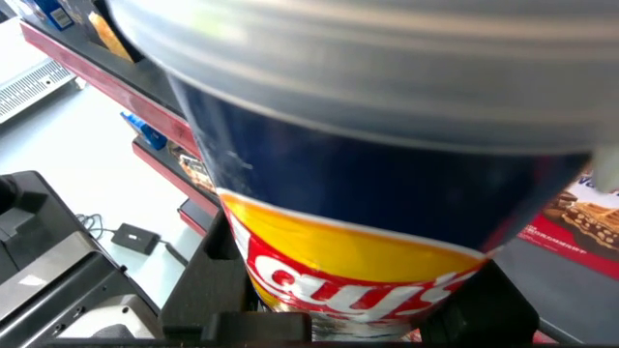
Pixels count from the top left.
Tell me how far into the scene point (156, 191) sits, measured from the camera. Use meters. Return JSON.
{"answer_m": 1.568}

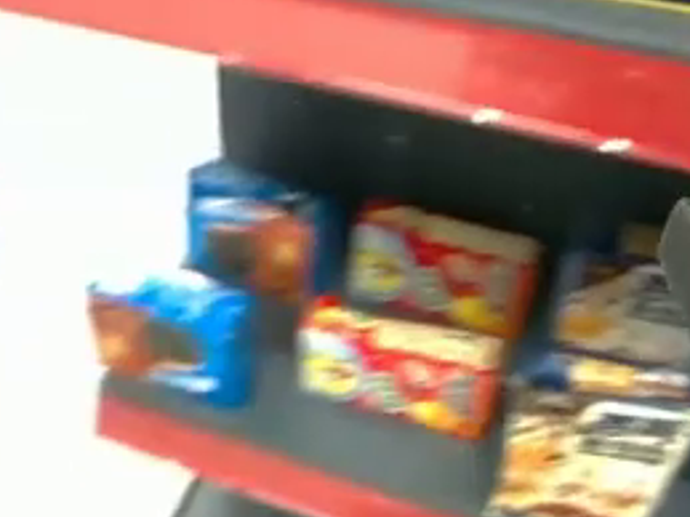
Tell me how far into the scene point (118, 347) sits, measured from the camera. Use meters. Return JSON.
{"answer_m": 0.682}

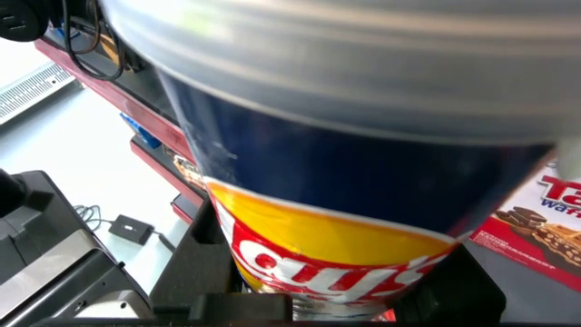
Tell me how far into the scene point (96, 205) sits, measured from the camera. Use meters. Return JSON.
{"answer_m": 1.596}

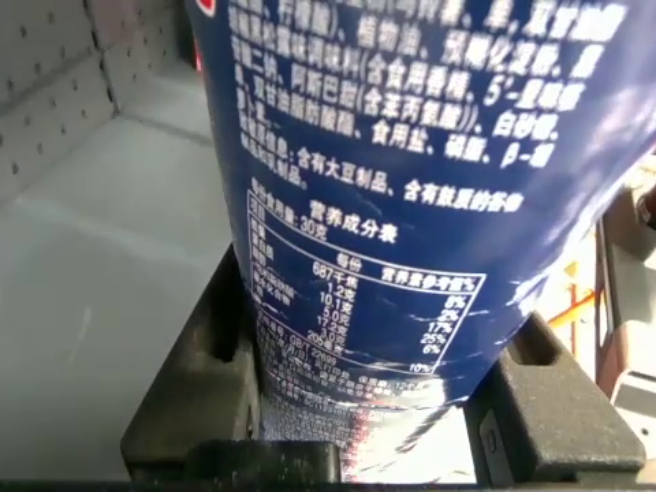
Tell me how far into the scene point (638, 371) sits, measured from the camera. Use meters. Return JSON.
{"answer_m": 0.376}

